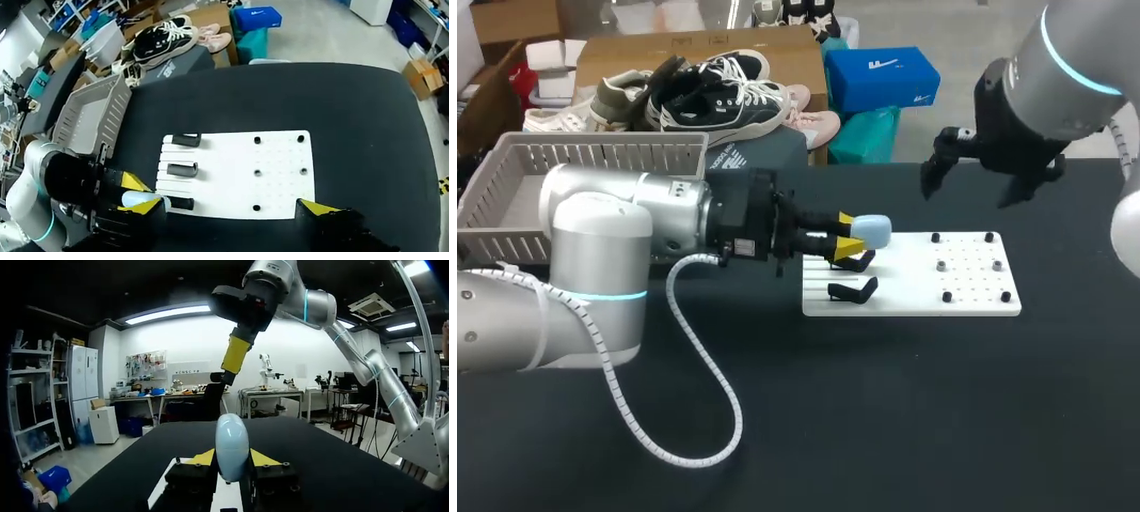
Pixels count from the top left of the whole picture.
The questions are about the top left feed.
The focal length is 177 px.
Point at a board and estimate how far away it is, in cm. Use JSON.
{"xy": [244, 173], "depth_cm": 30.4}
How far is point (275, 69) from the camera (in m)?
0.40
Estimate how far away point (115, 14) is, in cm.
216.7
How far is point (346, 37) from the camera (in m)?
1.41
